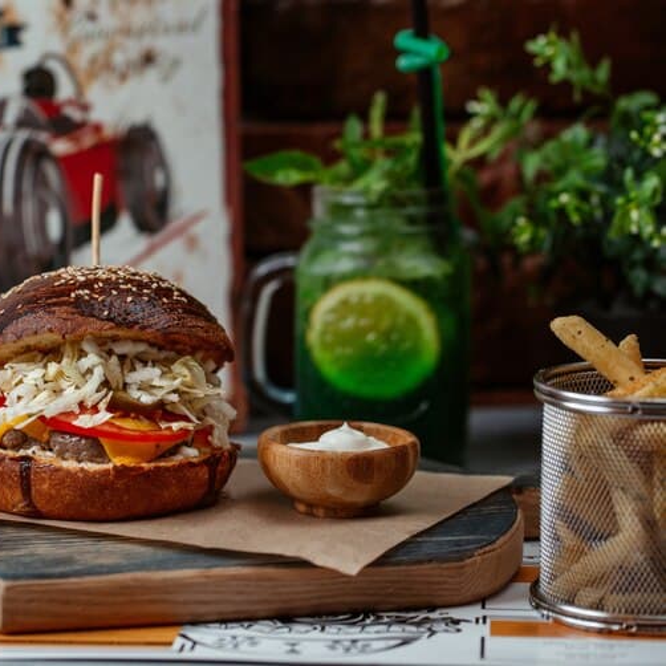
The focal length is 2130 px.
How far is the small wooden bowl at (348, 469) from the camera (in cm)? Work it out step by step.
Opposite edges: (257, 454), (420, 454)
Actual span ≈ 6.0 cm
Span in the image = 420 - 257 = 163 px
Distance from the camera = focal length · actual span / span in the image = 2130 · 6.0 / 163 = 78.4 cm
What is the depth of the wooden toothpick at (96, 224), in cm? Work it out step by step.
Opposite edges: (98, 172), (94, 265)
Actual span ≈ 3.7 cm
Span in the image = √((98 - 94)² + (265 - 172)²) = 93 px
Distance from the camera = focal length · actual span / span in the image = 2130 · 3.7 / 93 = 84.7 cm
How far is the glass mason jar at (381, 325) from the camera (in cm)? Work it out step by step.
Opposite edges: (422, 188), (422, 453)
Actual span ≈ 11.9 cm
Span in the image = 453 - 188 = 265 px
Distance from the camera = focal length · actual span / span in the image = 2130 · 11.9 / 265 = 95.6 cm
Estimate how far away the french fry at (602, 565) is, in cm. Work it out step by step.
Opposite edges: (553, 590), (638, 541)
Actual span ≈ 3.4 cm
Span in the image = √((638 - 553)² + (590 - 541)²) = 98 px
Distance from the camera = focal length · actual span / span in the image = 2130 · 3.4 / 98 = 73.9 cm
